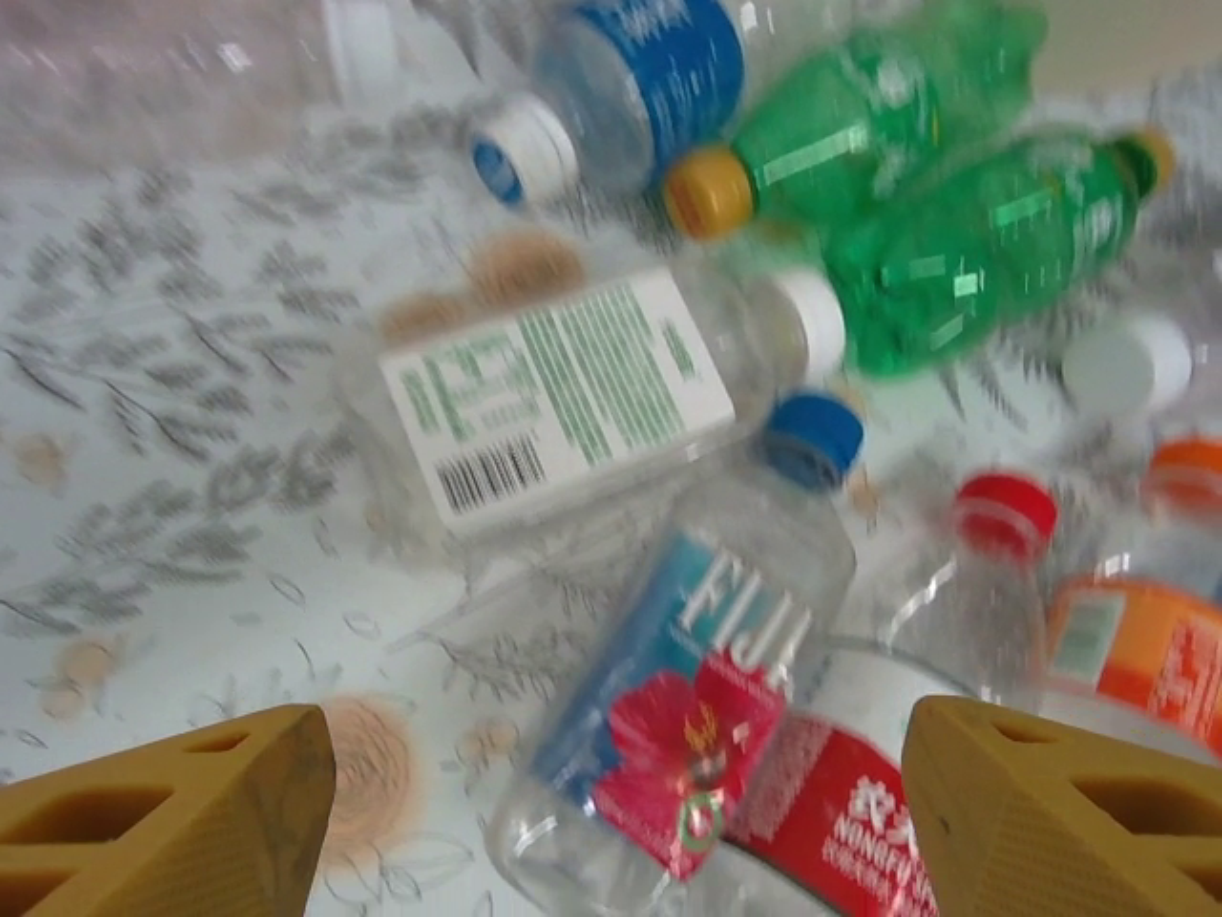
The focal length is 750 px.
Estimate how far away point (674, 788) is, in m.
0.177
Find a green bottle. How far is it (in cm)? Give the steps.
Position in the image: (927, 85)
Endpoints: (821, 53), (897, 183)
Size in pixels = √((897 - 821)² + (183 - 53)²) = 151 px
Real size ≈ 5.1 cm
Distance from the camera = focal length × real size / size in pixels = 750 × 5.1 / 151 = 25.3 cm
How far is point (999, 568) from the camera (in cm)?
25.7
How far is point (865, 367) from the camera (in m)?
0.271
